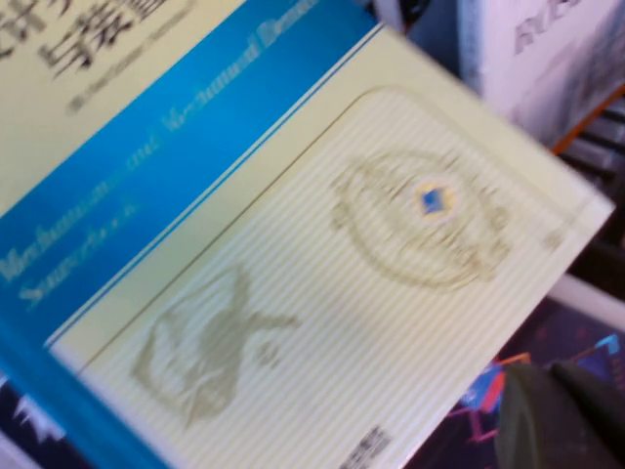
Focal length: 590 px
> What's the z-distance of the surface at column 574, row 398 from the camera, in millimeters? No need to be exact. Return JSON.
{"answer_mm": 99}
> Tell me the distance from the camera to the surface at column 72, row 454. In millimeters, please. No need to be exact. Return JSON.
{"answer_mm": 236}
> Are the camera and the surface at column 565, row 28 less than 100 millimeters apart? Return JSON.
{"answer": false}
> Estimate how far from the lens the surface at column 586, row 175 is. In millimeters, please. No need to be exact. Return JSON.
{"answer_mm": 378}
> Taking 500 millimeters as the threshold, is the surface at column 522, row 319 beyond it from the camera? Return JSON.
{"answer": false}
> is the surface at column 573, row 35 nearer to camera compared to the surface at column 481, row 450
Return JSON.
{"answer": false}
